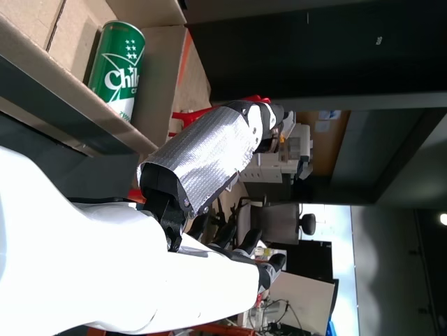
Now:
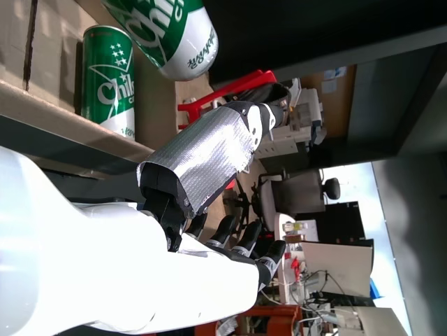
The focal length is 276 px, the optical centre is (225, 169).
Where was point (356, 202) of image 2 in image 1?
[330, 243]
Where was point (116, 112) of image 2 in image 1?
[118, 98]
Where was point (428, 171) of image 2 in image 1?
[401, 224]
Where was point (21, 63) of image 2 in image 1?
[43, 36]
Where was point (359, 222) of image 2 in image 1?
[329, 263]
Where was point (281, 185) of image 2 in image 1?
[259, 212]
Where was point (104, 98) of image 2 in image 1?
[110, 83]
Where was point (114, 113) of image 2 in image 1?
[116, 98]
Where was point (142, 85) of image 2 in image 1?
[146, 81]
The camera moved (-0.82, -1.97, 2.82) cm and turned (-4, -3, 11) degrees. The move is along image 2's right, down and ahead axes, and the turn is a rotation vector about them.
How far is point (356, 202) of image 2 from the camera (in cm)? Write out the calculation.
In image 1: (330, 243)
Lens distortion: small
Without the rotation = (330, 243) rotated by (4, 3, -11) degrees = (356, 201)
Shift in y = 201 − 202 = -1 px, too small to triangulate
Depth by eye ≈ 467.3 cm
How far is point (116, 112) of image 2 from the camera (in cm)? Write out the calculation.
In image 1: (118, 98)
Lens distortion: small
Without the rotation = (118, 98) rotated by (4, 3, -11) degrees = (119, 99)
Shift in y = 99 − 112 = -13 px
Pixels from centre = 99 − 169 = -70 px
Depth = (focal length × move down − pixels from centre × move ahead) / shift = (276 × (-1.97) − (-70) × 2.82) / (-13) = (-543.72 − (-197.4)) / (-13) = -346.32 / (-13) = 26.6 cm
